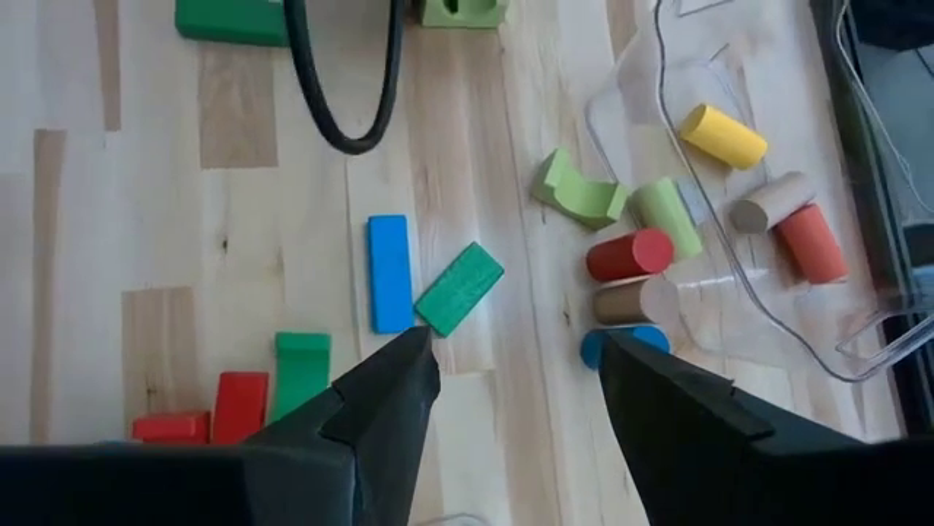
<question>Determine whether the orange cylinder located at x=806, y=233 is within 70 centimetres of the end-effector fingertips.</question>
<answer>Yes</answer>
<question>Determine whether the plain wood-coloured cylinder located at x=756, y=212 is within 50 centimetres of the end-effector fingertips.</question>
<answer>Yes</answer>
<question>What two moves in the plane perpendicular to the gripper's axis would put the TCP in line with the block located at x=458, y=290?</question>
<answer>2.1 centimetres to the left and 6.7 centimetres down</answer>
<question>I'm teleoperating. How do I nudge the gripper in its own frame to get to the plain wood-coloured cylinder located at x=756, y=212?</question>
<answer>20.9 centimetres to the right, 3.3 centimetres down and 26.0 centimetres forward</answer>
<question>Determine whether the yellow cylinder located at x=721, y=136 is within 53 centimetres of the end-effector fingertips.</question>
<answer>Yes</answer>
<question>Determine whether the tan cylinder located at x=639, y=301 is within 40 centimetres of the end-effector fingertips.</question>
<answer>Yes</answer>
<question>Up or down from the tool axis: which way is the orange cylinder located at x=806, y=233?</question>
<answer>Down</answer>
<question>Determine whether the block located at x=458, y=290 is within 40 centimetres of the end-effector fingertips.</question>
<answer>Yes</answer>
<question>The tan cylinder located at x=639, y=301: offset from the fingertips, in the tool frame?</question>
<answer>9.0 centimetres to the right, 6.5 centimetres down and 16.6 centimetres forward</answer>
